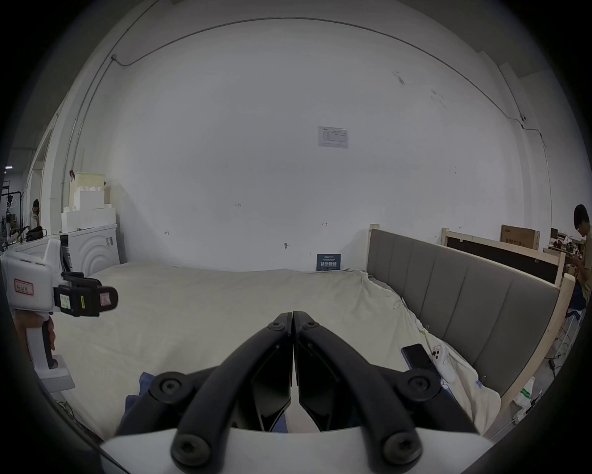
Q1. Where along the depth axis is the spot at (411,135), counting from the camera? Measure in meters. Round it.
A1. 1.12

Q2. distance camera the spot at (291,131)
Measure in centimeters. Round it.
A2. 111

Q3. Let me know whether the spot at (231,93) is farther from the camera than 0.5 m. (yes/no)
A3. Yes.

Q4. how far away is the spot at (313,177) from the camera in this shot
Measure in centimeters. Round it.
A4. 117

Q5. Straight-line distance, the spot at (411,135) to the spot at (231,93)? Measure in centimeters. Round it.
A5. 153

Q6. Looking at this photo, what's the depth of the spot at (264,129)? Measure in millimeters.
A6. 1098

